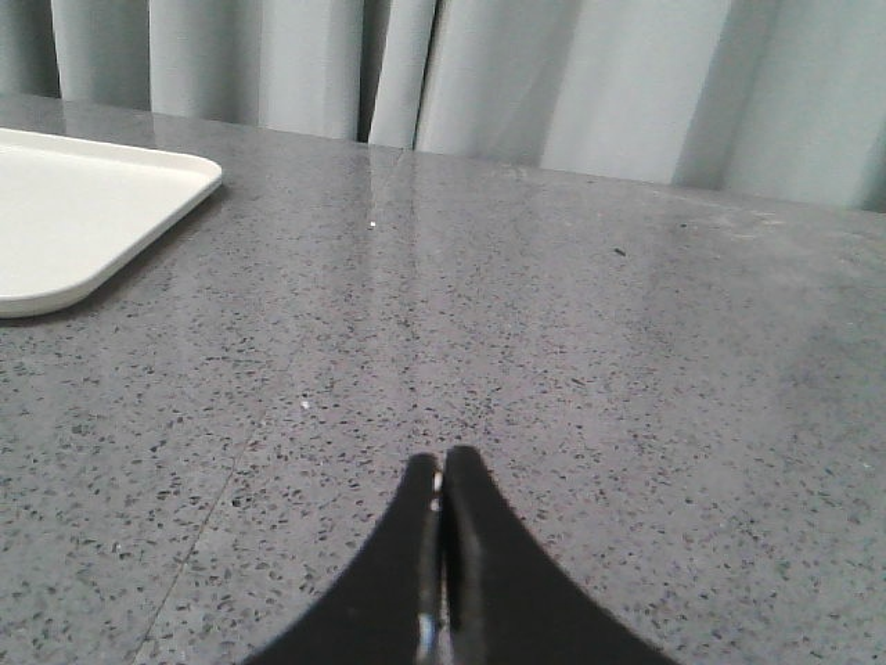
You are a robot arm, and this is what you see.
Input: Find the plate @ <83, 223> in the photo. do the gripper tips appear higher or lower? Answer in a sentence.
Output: In the photo, the gripper tips appear lower than the plate @ <83, 223>.
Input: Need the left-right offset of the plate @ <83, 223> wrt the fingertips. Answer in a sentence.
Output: Laterally, the plate @ <83, 223> lies away from the gripper tips by 199 mm to the left.
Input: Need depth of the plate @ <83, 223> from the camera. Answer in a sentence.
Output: Seen from the camera, the plate @ <83, 223> lies at a depth of 376 mm.
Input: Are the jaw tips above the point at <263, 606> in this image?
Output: Yes.
